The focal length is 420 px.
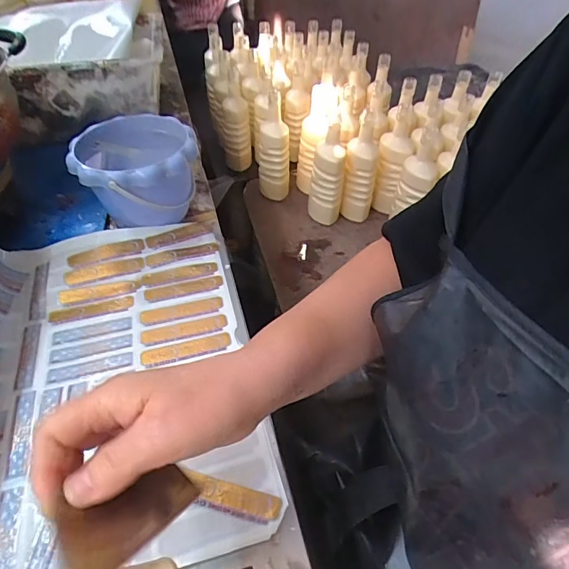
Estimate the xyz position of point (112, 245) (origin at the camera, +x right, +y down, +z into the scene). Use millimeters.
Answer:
(-220, -51, 540)

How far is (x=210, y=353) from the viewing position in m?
0.444

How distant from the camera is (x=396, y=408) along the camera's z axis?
10.01 inches

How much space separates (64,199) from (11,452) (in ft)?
1.243

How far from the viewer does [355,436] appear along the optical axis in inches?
16.30

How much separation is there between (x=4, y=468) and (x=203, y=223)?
355 mm

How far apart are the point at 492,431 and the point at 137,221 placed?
480 millimetres

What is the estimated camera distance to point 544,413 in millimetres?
185

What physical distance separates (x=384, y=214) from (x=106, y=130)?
2.293ft

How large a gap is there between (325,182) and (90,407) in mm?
806

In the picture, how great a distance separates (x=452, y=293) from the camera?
23.7 centimetres

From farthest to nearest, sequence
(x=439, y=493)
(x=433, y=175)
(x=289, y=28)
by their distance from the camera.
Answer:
(x=289, y=28) → (x=433, y=175) → (x=439, y=493)

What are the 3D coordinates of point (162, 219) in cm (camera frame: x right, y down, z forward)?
(-15.9, -8.4, 54.9)

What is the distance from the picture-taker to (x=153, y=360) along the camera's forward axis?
0.435m

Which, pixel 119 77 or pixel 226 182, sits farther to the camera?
pixel 226 182

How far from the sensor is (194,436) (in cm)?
22.2

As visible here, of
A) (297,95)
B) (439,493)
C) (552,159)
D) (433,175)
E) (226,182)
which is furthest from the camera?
(297,95)

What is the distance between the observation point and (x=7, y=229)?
21.74 inches

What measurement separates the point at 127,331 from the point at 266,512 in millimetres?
241

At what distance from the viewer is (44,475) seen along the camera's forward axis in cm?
21.9

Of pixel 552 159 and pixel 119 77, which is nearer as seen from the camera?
pixel 552 159

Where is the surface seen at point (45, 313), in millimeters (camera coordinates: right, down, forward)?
(-272, 33, 481)

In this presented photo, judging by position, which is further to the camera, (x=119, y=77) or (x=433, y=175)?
(x=433, y=175)
